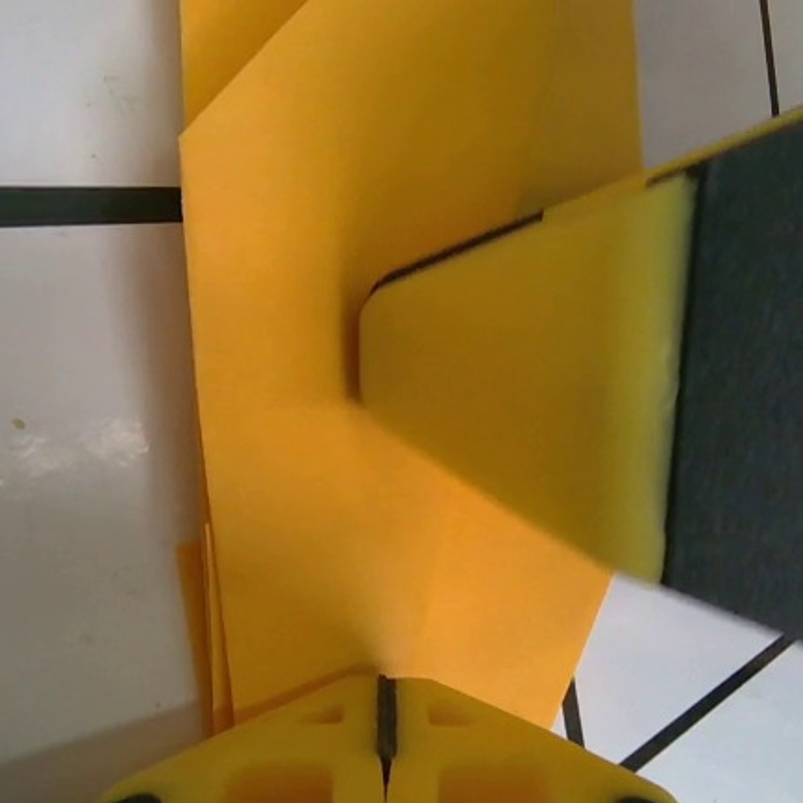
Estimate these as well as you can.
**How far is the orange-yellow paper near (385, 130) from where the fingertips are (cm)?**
The orange-yellow paper near (385, 130) is located 7.3 centimeters from the end effector's fingertips.

